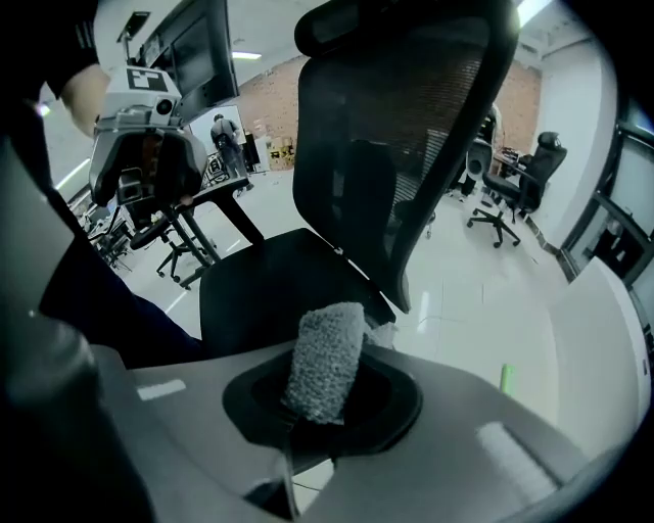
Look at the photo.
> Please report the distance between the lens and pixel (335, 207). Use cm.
It's roughly 33.9 centimetres from the lens.
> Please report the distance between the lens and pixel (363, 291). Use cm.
It's roughly 38.4 centimetres from the lens.
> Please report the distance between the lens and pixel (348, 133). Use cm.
It's roughly 24.0 centimetres from the lens.
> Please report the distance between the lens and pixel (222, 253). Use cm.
It's roughly 131.4 centimetres from the lens.
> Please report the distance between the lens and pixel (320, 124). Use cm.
It's roughly 29.1 centimetres from the lens.
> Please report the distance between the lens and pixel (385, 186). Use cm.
It's roughly 21.4 centimetres from the lens.
